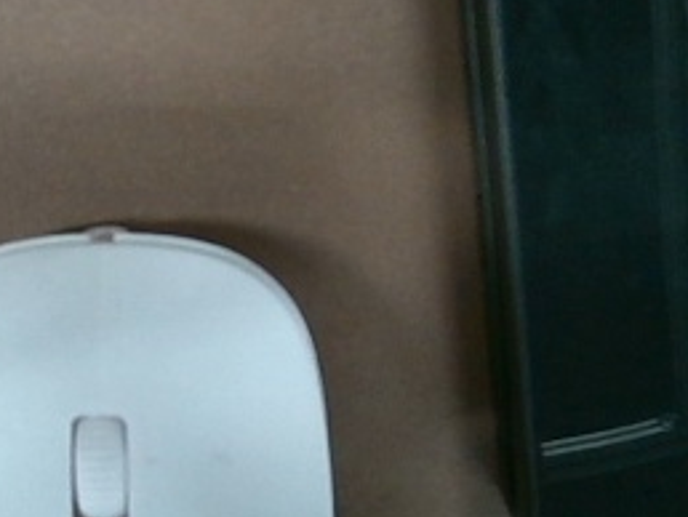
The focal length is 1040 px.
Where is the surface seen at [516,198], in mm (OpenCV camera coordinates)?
(19, -7, 122)

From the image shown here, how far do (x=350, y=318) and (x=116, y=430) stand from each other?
1.37 inches

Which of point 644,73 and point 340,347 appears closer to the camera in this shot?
point 644,73

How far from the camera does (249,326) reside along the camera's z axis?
0.128 m

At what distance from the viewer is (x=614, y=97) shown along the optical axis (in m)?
0.120

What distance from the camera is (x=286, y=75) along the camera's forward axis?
0.131 meters

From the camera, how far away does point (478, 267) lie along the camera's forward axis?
140 mm

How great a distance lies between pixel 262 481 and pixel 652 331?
0.050 meters

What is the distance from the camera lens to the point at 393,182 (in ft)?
0.445

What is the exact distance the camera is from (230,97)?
131 millimetres

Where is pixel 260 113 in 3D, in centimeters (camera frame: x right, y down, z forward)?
(-1.1, -1.8, 13.2)

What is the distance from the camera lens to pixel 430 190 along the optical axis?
0.448 feet

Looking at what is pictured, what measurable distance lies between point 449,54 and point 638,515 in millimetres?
61

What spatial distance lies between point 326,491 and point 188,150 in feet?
0.153

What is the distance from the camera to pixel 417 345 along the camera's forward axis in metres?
0.142

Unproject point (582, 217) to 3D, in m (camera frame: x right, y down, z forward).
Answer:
(0.027, -0.005, 0.123)

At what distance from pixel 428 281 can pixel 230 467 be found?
0.036m

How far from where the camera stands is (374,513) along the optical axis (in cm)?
14.8
